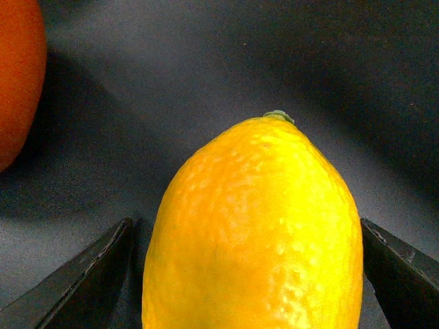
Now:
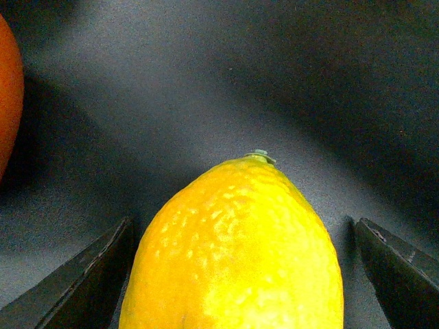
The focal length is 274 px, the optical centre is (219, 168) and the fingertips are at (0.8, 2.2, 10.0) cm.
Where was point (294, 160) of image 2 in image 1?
[310, 134]
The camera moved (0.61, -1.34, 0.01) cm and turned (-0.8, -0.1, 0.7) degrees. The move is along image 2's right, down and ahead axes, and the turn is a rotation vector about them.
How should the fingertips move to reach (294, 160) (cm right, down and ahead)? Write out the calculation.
Same point in image 1: (310, 134)
Lens distortion: small
Without the rotation = (310, 134) rotated by (0.8, 0.1, -0.7) degrees = (310, 129)
Disparity in y = 129 - 160 = -31 px
Pixels from centre = 129 - 168 = -39 px
Depth = (focal length × move down - pixels from centre × move ahead) / disparity = (274 × (-1.34) - (-39) × 0.01) / (-31) = (-367.16 - (-0.39)) / (-31) = -366.77 / (-31) = 11.8 cm
Right of the camera = (x - centre x) × depth / focal length = (294 - 219) × 11.8 / 274 = 3.2 cm
Down from the camera = (y - centre y) × depth / focal length = (160 - 168) × 11.8 / 274 = -0.3 cm
Offset = (right, down, depth) - fingertips = (3.2, -0.3, 11.8) - (0.8, 2.2, 10.0) = (2.4, -2.5, 1.8) cm
Would closing now pinch that exact spot? no
